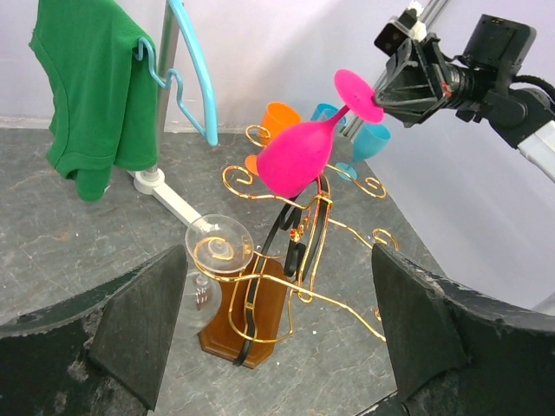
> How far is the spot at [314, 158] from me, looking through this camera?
about 17.1 inches
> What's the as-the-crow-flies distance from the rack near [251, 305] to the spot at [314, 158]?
about 11.3 inches
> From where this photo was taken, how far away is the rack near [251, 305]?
about 22.7 inches
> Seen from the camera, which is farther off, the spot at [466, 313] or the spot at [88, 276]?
the spot at [88, 276]
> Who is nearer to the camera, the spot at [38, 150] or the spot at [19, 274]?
the spot at [19, 274]
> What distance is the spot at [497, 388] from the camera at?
about 2.5 inches
